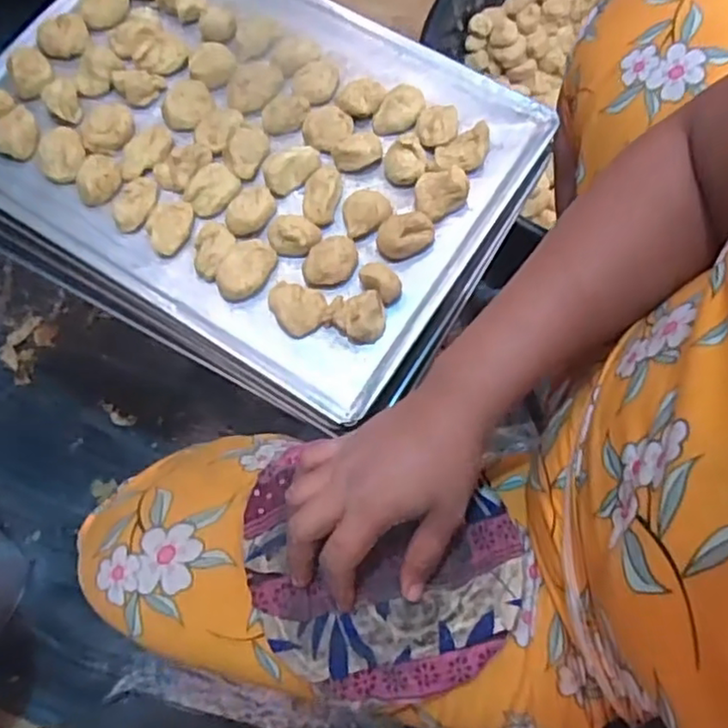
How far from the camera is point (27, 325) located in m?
0.923

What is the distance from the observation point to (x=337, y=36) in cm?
62.3

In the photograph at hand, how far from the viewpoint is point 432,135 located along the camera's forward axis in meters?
0.551

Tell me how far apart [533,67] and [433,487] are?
0.790m

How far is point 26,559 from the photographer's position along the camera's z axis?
2.667 feet

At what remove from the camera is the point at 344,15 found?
61.1 cm

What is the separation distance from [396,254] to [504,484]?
195mm

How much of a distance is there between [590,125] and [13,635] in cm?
83.2

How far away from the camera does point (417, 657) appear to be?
0.395 meters

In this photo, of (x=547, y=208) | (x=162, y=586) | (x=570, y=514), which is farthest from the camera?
(x=547, y=208)

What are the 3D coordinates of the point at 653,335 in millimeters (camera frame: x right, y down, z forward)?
(165, -16, 370)

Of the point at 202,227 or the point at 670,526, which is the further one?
the point at 202,227

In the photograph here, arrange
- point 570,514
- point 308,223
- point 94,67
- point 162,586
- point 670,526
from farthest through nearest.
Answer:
point 94,67
point 308,223
point 162,586
point 570,514
point 670,526

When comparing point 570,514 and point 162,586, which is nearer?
point 570,514

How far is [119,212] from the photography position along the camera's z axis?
0.538 metres

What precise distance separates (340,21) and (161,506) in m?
0.460

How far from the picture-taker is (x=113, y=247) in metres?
0.540

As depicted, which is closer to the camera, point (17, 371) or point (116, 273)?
point (116, 273)

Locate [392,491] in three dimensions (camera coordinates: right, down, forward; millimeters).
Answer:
(16, 72, 371)

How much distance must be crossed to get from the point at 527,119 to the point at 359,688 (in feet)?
1.534

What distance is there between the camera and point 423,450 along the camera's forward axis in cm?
37.9

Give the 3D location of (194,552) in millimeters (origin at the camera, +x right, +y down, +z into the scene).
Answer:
(-109, 121, 425)
